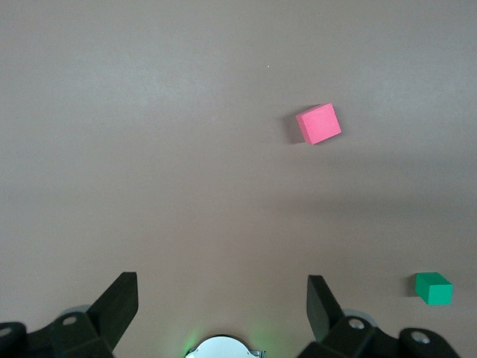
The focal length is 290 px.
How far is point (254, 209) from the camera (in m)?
0.641
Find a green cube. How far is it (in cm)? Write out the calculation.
Pixel: (434, 287)
Opposite edges: (433, 272), (433, 305)
Span in pixels = 305 − 272 = 33 px
Real span ≈ 7.2 cm
Distance = focal length × real span / span in pixels = 290 × 7.2 / 33 = 63.3 cm
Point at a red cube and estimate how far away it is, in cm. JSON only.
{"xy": [319, 124], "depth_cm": 53.7}
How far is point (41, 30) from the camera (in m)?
0.565
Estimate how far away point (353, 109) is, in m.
0.588
